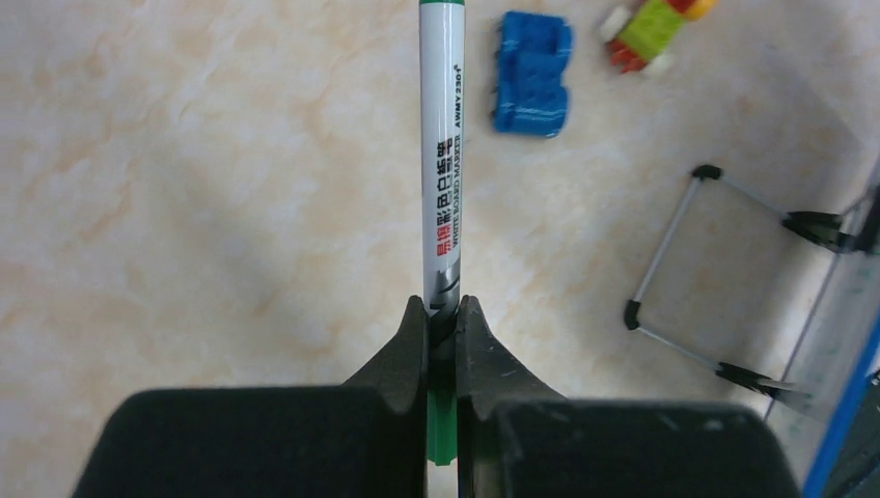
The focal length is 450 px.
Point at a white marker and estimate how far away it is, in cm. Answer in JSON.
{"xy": [438, 238], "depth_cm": 11.4}
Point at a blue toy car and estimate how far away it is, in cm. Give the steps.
Location: (529, 113)
Edge pixels: (498, 72), (560, 76)
Size in pixels = sqrt((560 - 498)**2 + (76 - 72)**2) = 62 px
Actual size ~ 4.7 cm
Distance = focal length * actual size / size in pixels = 450 * 4.7 / 62 = 34.1 cm
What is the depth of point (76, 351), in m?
0.339
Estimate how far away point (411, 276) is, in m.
0.366
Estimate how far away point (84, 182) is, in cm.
33.7
